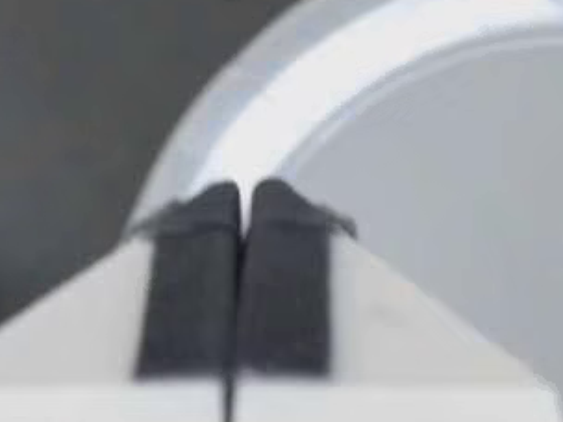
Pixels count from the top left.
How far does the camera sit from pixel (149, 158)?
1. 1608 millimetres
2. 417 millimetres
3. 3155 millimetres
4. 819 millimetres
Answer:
2
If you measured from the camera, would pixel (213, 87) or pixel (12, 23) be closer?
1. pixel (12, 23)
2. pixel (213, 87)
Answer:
2
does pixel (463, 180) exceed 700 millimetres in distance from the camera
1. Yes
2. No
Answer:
2
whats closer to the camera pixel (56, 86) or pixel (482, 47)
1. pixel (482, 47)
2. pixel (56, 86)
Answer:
1
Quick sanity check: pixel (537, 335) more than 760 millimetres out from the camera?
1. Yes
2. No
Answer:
2
